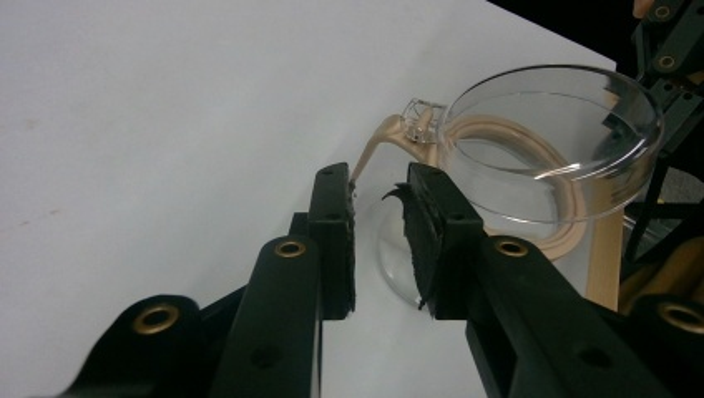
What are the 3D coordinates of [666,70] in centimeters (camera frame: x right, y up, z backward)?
(13.3, 5.5, -15.2)

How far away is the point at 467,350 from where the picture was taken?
216 millimetres

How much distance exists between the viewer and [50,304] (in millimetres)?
181

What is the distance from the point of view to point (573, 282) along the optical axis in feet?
0.851

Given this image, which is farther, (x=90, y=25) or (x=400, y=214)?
(x=90, y=25)

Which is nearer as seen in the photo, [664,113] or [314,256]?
[314,256]

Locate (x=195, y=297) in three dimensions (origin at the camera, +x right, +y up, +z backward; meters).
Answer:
(-0.087, -0.054, -0.198)

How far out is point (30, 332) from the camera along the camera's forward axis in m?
0.173

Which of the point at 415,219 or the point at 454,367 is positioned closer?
the point at 415,219

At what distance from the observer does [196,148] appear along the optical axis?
0.813ft

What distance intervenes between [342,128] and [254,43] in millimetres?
117

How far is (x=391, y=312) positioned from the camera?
0.218m

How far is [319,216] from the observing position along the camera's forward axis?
86 millimetres

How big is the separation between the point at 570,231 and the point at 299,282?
141 mm

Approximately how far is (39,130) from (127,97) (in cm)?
5.6

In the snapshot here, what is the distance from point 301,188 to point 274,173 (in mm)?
22

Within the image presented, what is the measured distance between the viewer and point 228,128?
0.263m
